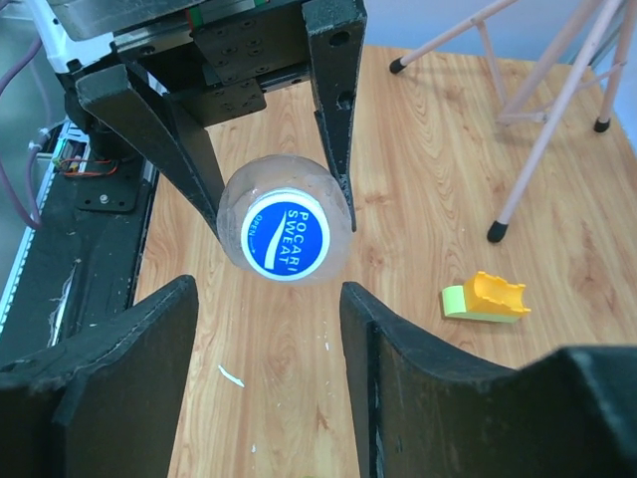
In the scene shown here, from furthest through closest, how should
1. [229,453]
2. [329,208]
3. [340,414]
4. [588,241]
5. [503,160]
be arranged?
1. [503,160]
2. [588,241]
3. [340,414]
4. [229,453]
5. [329,208]

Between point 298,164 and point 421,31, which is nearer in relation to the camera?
point 298,164

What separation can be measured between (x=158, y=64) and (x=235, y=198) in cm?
6.7

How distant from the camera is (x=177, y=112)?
0.191 metres

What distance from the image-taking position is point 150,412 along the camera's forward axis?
0.099 m

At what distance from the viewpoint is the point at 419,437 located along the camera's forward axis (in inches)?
2.51

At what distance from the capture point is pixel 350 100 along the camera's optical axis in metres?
0.184

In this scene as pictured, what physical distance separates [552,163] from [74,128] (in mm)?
682

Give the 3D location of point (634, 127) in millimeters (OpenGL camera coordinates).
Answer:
(507, 179, -724)

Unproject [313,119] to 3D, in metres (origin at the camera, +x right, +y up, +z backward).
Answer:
(-0.009, 0.175, -0.625)

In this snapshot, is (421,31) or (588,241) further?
(421,31)

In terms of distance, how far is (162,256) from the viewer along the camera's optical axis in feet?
1.574

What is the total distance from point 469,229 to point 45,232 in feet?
1.701

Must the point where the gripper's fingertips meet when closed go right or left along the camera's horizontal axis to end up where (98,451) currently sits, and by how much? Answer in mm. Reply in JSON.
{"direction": "left", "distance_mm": 21}

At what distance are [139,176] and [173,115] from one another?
0.371m

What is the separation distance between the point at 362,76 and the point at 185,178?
56.2 centimetres

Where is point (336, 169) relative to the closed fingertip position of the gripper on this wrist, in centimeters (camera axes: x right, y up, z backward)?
(2.6, 5.0, -5.5)

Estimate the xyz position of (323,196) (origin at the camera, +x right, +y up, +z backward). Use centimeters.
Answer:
(0.2, 1.7, -17.5)

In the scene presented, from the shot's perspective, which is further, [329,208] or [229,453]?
[229,453]

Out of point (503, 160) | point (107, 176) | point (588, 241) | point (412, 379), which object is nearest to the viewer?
point (412, 379)

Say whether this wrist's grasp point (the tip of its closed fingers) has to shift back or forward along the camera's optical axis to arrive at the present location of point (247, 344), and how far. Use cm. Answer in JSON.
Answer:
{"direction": "forward", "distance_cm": 29.9}

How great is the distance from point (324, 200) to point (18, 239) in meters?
0.444

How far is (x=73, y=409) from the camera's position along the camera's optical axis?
2.48 inches

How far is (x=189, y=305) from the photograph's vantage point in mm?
137

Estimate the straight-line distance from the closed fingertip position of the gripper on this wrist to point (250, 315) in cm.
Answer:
32.6

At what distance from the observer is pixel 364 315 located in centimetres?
10.7

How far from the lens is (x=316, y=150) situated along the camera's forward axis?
0.595 m
